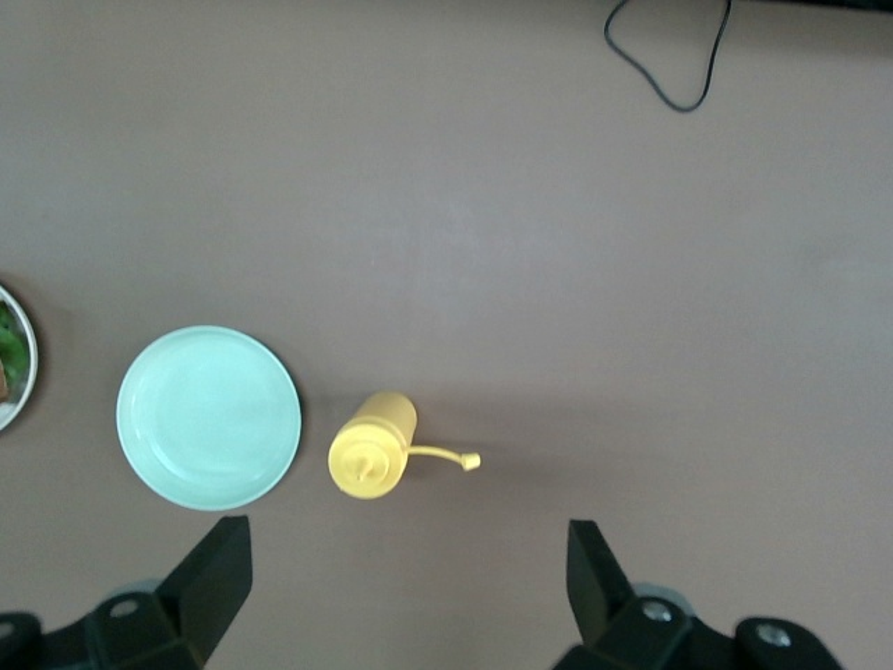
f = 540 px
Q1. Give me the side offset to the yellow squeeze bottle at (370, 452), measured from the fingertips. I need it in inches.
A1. That's 2.0 inches to the left.

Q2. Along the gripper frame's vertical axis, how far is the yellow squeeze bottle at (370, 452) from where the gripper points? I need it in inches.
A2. You'd move 2.4 inches down.

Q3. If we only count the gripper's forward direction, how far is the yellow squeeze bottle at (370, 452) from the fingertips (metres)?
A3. Still 0.259 metres.

